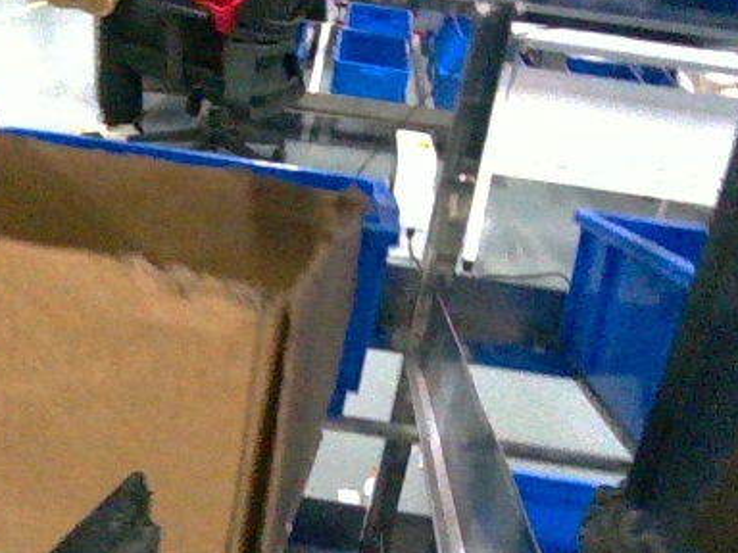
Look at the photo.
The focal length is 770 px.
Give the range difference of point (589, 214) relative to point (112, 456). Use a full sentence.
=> The extra depth of point (589, 214) over point (112, 456) is 62.4 centimetres.
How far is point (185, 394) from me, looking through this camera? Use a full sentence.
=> From the lens, point (185, 394) is about 25.5 centimetres away.
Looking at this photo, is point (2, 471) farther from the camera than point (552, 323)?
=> Nope
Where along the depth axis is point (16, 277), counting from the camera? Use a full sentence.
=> The distance between the lens and point (16, 277) is 24.9 centimetres.
